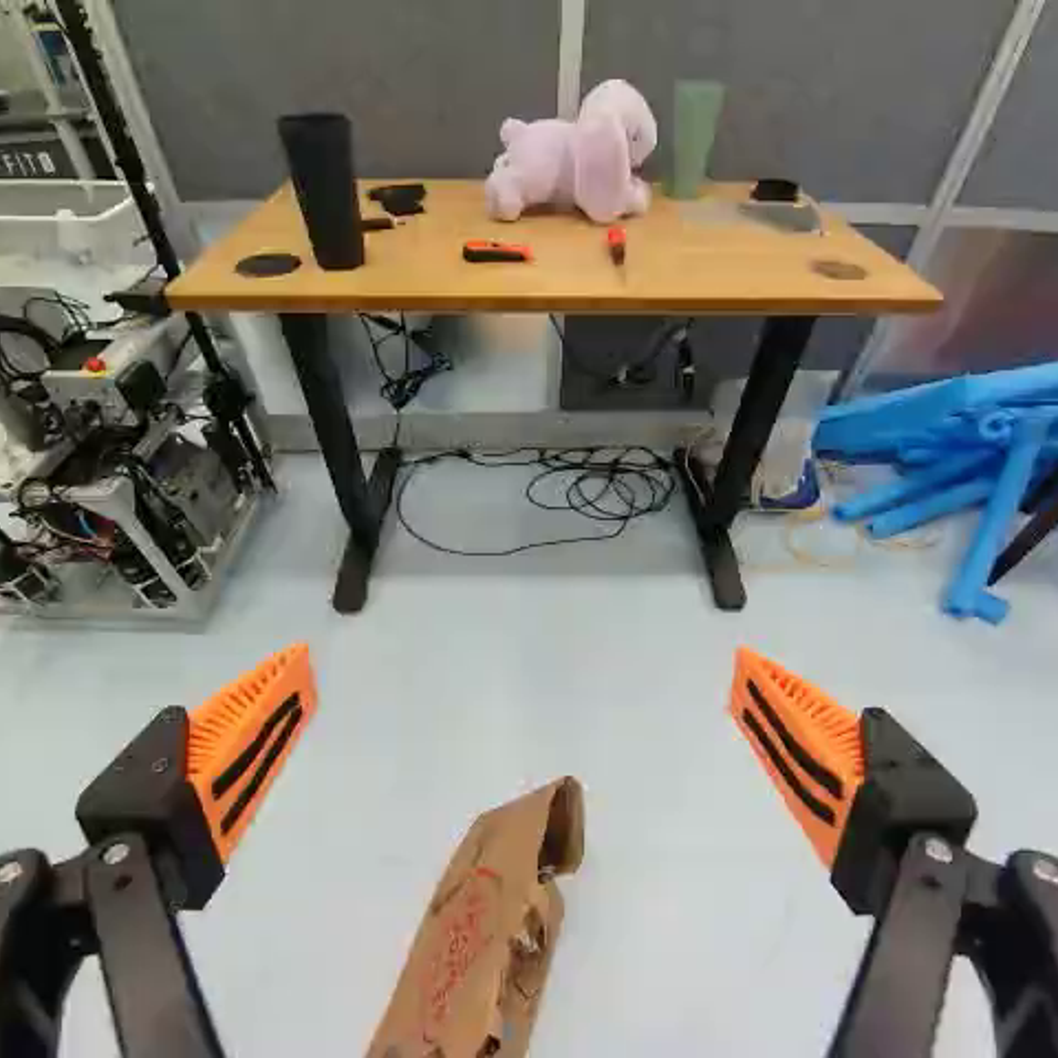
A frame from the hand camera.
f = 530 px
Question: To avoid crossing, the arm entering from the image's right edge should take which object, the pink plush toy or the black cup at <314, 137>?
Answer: The pink plush toy

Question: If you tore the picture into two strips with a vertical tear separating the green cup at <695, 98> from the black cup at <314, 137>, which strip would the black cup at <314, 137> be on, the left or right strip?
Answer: Left

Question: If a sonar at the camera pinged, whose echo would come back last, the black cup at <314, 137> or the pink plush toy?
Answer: The pink plush toy

